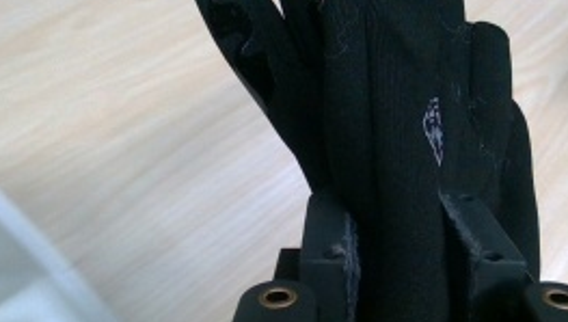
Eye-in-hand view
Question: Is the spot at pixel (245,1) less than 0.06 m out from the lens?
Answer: no

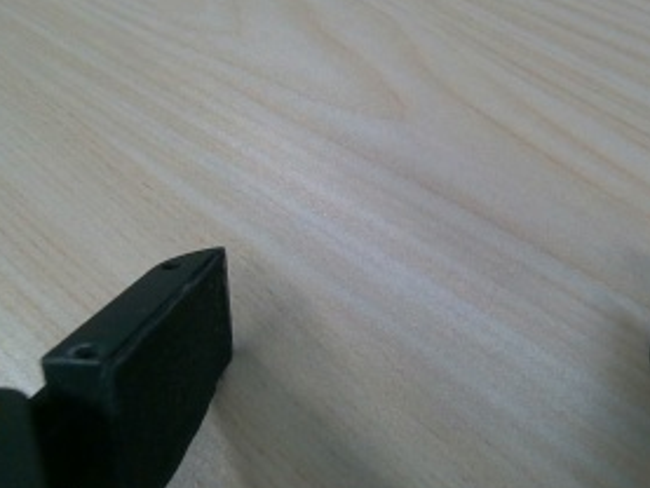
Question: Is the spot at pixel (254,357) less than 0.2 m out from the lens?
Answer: yes

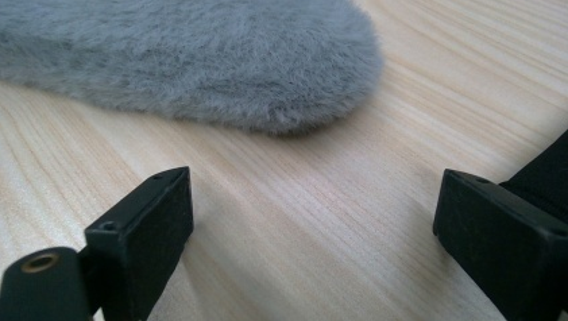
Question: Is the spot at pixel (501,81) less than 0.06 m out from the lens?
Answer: no

